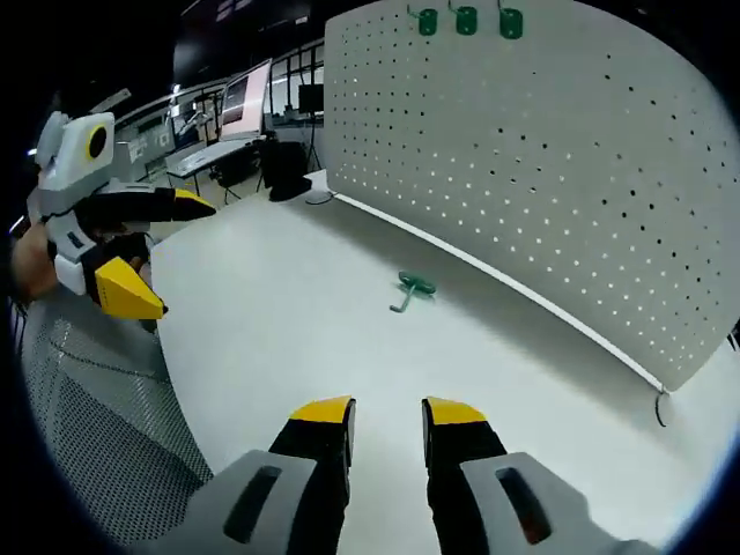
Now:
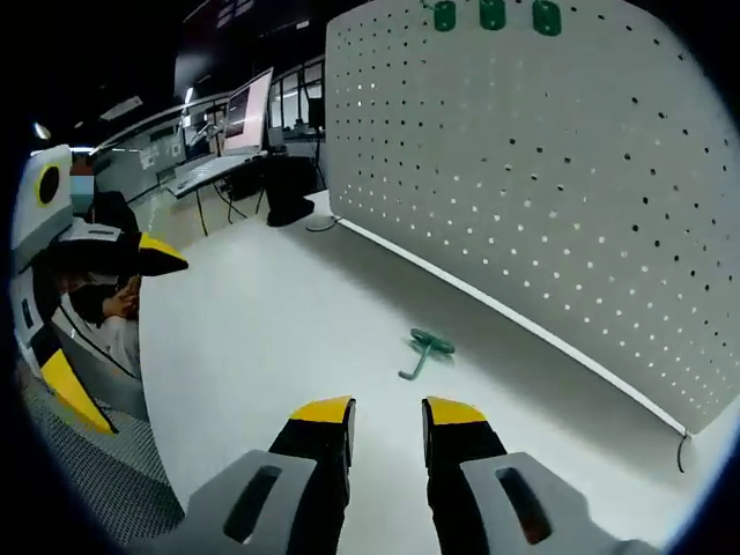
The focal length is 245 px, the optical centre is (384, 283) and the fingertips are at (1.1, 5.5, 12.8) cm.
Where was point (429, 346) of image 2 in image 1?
[414, 287]
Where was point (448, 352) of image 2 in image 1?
[429, 292]
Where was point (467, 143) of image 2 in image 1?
[451, 129]
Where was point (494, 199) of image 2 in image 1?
[483, 177]
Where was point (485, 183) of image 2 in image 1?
[475, 164]
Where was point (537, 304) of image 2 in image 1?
[520, 265]
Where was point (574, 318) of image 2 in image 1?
[555, 278]
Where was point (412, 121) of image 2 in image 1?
[401, 110]
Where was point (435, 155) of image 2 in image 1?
[422, 138]
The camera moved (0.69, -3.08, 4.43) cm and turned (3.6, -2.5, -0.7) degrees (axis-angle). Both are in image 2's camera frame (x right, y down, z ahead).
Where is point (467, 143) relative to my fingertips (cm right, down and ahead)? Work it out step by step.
Same point in image 1: (451, 129)
Lens distortion: too large to triangulate
Estimated depth ~ 19.9 cm
Right of the camera ~ 8.0 cm
Down from the camera ~ -13.5 cm
From the fingertips = (right, down, depth) - fingertips = (8.0, -13.5, 19.9) - (1.1, 5.5, 12.8) = (6.9, -19.0, 7.1) cm
Between the fingers? no
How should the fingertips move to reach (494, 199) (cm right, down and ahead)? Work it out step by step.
Same point in image 1: (483, 177)
Lens distortion: too large to triangulate
Estimated depth ~ 20.9 cm
Right of the camera ~ 10.5 cm
Down from the camera ~ -8.1 cm
From the fingertips = (right, down, depth) - fingertips = (10.5, -8.1, 20.9) - (1.1, 5.5, 12.8) = (9.4, -13.6, 8.1) cm
Between the fingers? no
